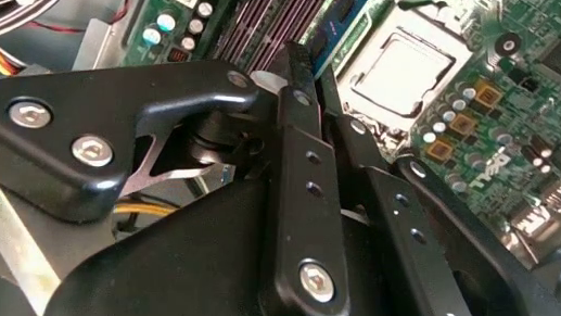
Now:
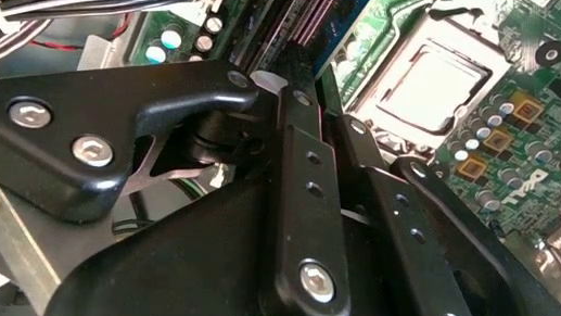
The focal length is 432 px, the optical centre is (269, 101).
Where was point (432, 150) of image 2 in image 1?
[403, 133]
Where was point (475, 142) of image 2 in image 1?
[442, 125]
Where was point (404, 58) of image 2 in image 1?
[375, 44]
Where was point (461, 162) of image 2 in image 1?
[429, 144]
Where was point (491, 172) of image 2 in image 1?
[458, 156]
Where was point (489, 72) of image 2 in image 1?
[453, 59]
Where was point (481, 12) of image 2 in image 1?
[445, 4]
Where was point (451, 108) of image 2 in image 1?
[420, 92]
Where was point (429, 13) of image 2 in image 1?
[398, 4]
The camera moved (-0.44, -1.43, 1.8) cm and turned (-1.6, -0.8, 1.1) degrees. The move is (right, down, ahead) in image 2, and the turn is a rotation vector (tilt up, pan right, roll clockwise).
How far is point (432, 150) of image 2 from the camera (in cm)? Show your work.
Same point in image 1: (403, 133)
Lens distortion: small
Corrected for the turn = (403, 133) rotated by (1.6, 0.8, -1.1) degrees = (410, 118)
Parallax in y = 118 - 150 = -32 px
Pixels from centre = 118 - 101 = 17 px
Depth = (focal length * move down - pixels from centre * move ahead) / parallax = (432 * (-1.43) - 17 * 1.8) / (-32) = (-617.76 - 30.6) / (-32) = -648.36 / (-32) = 20.3 cm
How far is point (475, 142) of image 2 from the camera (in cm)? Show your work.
Same point in image 1: (442, 125)
Lens distortion: small
Corrected for the turn = (442, 125) rotated by (1.6, 0.8, -1.1) degrees = (449, 110)
Parallax in y = 110 - 142 = -32 px
Pixels from centre = 110 - 101 = 9 px
Depth = (focal length * move down - pixels from centre * move ahead) / parallax = (432 * (-1.43) - 9 * 1.8) / (-32) = (-617.76 - 16.2) / (-32) = -633.96 / (-32) = 19.8 cm
